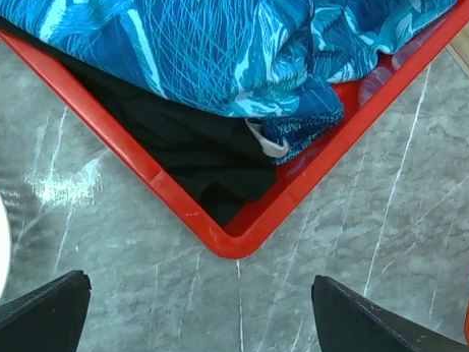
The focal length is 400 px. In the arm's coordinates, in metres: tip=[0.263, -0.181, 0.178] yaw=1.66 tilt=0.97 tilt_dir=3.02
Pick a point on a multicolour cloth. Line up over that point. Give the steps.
Multicolour cloth: pixel (261, 54)
Spot straight below the gripper: (146, 268)
Error right in the picture ≈ 0.043 m
Error up in the picture ≈ 0.118 m
Picture right, in the arm's axes = (cos(yaw), sin(yaw)) = (cos(1.66), sin(1.66)) = (-0.089, 0.996)
Picture up, in the arm's axes = (-sin(yaw), cos(yaw)) = (-0.996, -0.089)
Move = error right · picture right + error up · picture up = 0.043 · (-0.089, 0.996) + 0.118 · (-0.996, -0.089) = (-0.121, 0.032) m
Goal = tip + move = (0.263, -0.181) + (-0.121, 0.032) = (0.142, -0.149) m
Length of the move = √((-0.121)² + 0.032²) = 0.125 m
Already lined up (within 0.02 m)? 0.125 ≥ 0.02, so no
